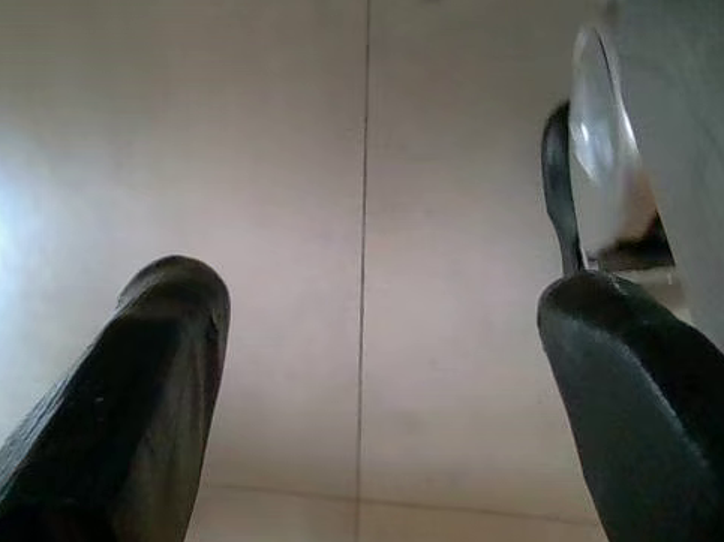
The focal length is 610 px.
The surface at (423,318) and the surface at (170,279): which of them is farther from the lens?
The surface at (423,318) is the more distant one.
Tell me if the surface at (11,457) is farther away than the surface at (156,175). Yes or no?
no
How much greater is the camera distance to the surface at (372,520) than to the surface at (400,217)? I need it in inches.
Roughly 4.0 inches.
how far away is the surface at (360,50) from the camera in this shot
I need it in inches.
Maybe 20.4 inches.
